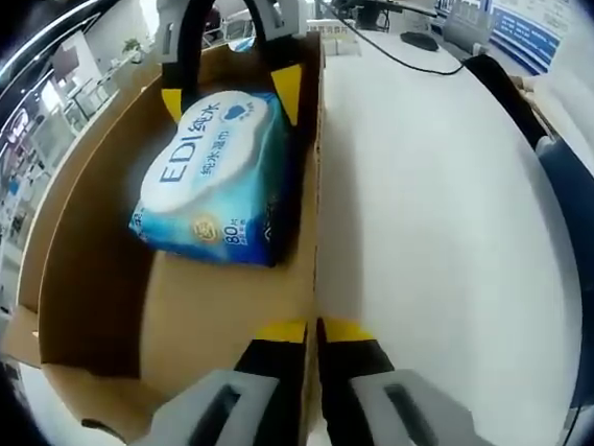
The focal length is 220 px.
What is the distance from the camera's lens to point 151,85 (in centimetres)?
13.8

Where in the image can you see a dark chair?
(579, 218)

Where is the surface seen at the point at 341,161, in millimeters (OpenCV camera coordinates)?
(38, -52, 178)

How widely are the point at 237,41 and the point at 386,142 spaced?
58.2 centimetres

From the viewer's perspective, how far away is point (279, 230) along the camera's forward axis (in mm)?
131

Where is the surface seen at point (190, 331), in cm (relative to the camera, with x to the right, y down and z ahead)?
(-7.3, 7.3, 12.3)

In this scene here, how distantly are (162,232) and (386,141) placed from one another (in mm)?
196

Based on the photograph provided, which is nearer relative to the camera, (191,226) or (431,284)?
(191,226)

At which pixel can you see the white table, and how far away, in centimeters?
(433,197), 15.1 centimeters

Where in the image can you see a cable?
[420,69]

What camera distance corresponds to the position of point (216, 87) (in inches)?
7.29

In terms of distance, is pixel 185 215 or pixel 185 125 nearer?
pixel 185 215

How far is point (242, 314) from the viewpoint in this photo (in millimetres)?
126

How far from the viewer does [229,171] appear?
0.102 meters

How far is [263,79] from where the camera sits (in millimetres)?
178

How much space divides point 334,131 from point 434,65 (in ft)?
1.061

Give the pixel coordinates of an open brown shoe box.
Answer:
(89, 251)

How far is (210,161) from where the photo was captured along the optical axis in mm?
107

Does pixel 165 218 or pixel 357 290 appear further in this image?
pixel 357 290

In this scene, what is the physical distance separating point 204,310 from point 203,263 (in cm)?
3.4

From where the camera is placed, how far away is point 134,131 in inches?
5.12
